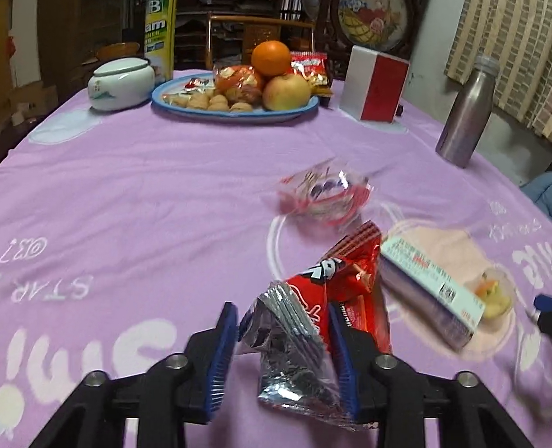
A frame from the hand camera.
At what distance from the camera does the yellow canister at (160, 18) appear? Roughly is fine.
Answer: Roughly 36 centimeters.
From the camera's point of view, which is nearer: the steel bottle at (465, 115) or the spot at (303, 183)?
Answer: The spot at (303, 183).
distance from camera to the white lidded jar at (121, 85)? Roughly is fine.
Answer: Roughly 35 centimeters.
Depth reading at the spot at (409, 318)? Roughly is fine.
Answer: Roughly 16 centimeters.
depth of the spot at (387, 10)
Roughly is fine.
Answer: Roughly 40 centimeters.
